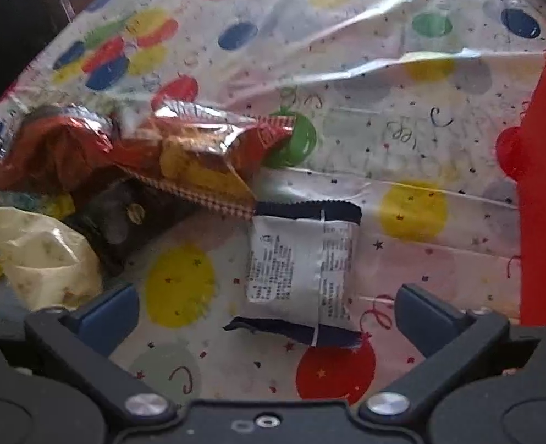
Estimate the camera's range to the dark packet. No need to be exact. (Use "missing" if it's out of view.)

~8 in

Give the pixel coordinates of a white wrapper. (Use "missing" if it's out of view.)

(305, 263)

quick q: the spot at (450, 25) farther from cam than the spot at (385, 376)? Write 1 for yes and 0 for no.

1

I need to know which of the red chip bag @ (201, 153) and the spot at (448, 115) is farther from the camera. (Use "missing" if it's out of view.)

the spot at (448, 115)

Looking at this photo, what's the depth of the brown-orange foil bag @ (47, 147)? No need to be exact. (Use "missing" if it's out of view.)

~9 in

